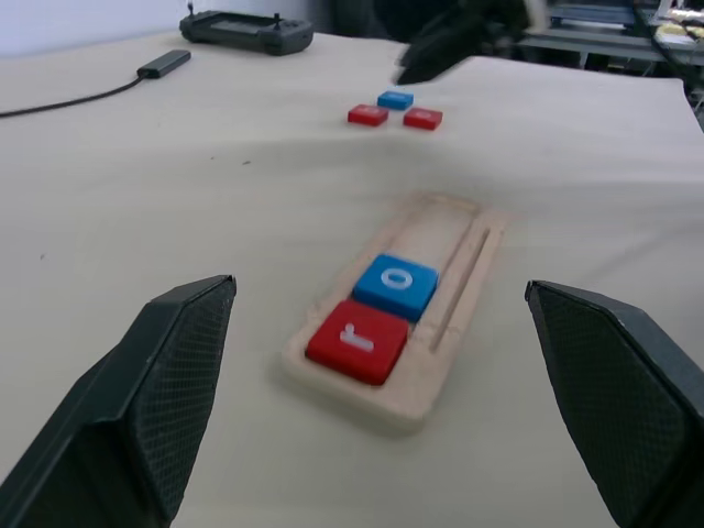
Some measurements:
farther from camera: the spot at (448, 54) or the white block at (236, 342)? Not visible
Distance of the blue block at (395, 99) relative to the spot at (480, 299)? Around 28.6 centimeters
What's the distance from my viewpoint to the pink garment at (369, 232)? Not in the image
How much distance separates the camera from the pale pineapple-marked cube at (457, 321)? Pale pineapple-marked cube not visible
